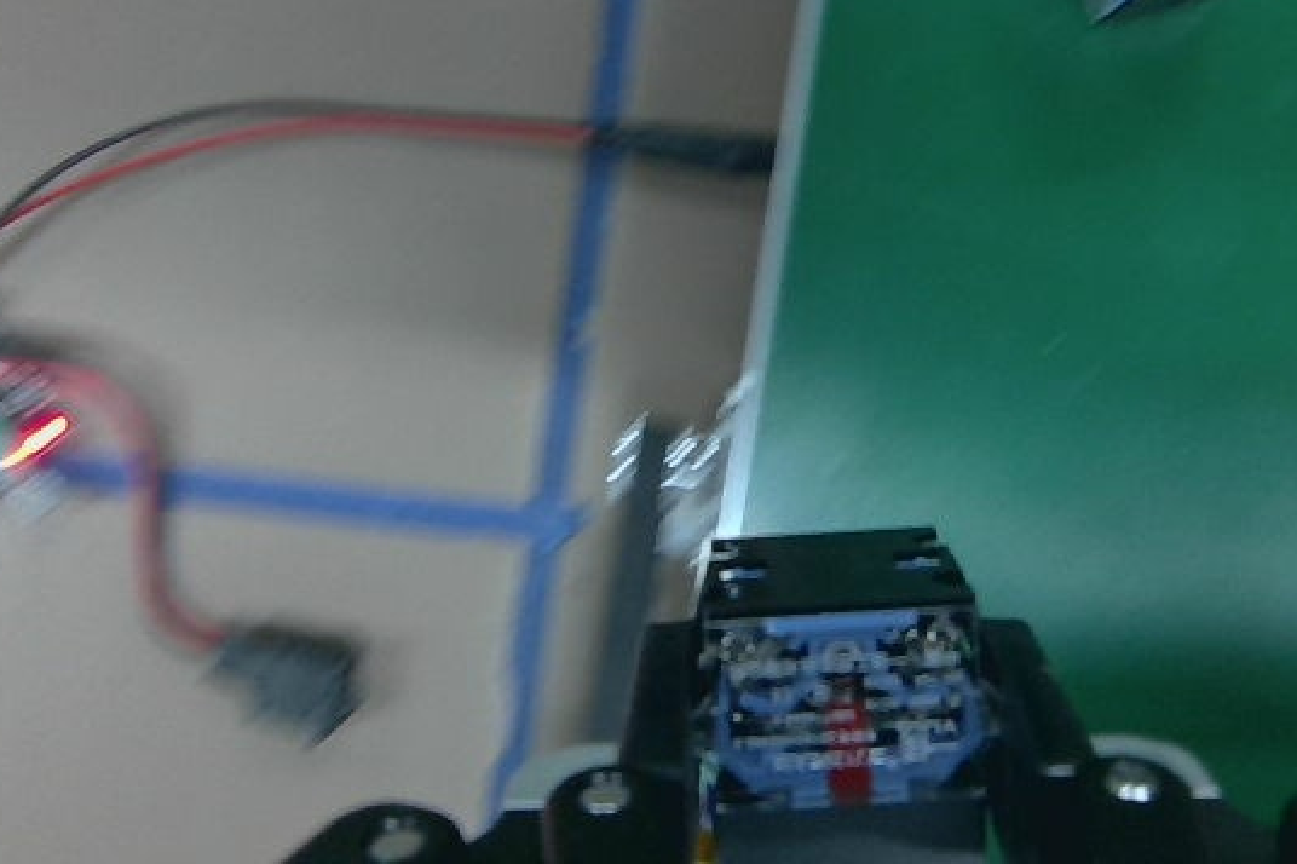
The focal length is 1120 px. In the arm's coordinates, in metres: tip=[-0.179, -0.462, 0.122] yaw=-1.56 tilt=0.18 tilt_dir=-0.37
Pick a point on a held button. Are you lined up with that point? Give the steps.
Held button: at (836, 732)
Where the gripper would land: (831, 690)
Gap right in the picture: about -0.003 m
Gap up in the picture: about 0.002 m
Picture right, in the arm's axes = (cos(yaw), sin(yaw)) = (cos(-1.56), sin(-1.56)) = (0.011, -1.000)
Picture up, in the arm's axes = (-sin(yaw), cos(yaw)) = (1.000, 0.011)
Move = gap right * picture right + gap up * picture up = -0.003 * (0.011, -1.000) + 0.002 * (1.000, 0.011) = (0.002, 0.003) m
Goal = tip + move = (-0.179, -0.462) + (0.002, 0.003) = (-0.177, -0.459) m
Length of the move = sqrt(0.002^2 + 0.003^2) = 0.004 m
Lined up (within 0.02 m)? 0.004 < 0.02, so yes
